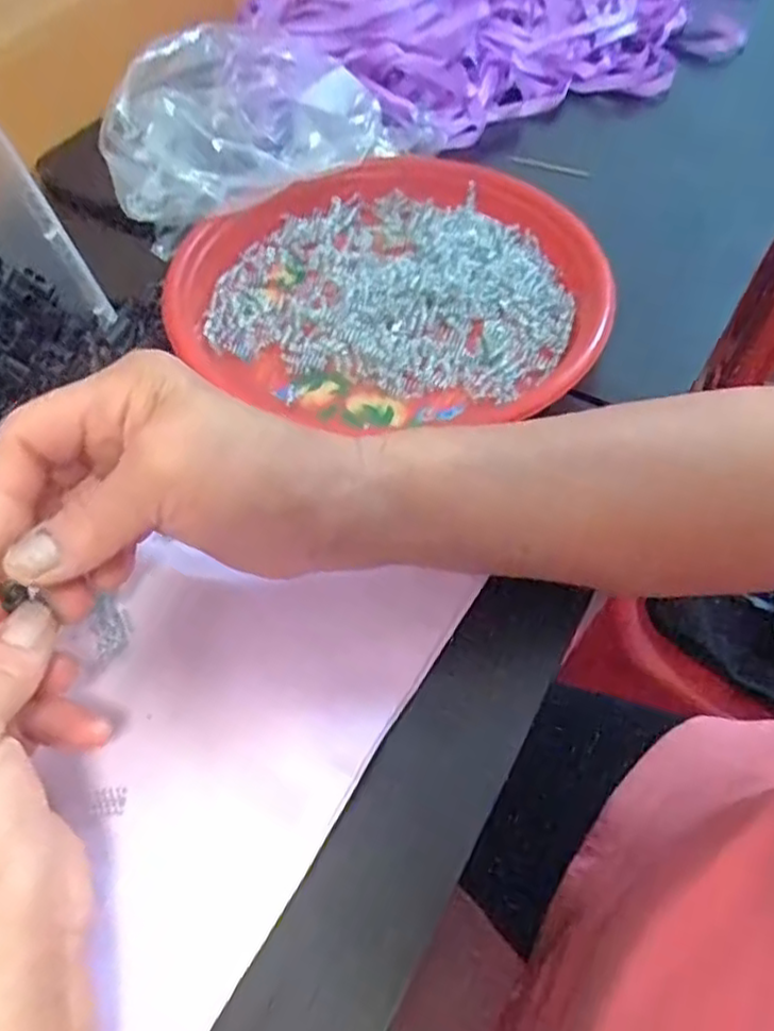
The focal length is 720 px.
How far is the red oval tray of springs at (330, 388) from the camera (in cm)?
41.0
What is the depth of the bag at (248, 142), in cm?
44.6
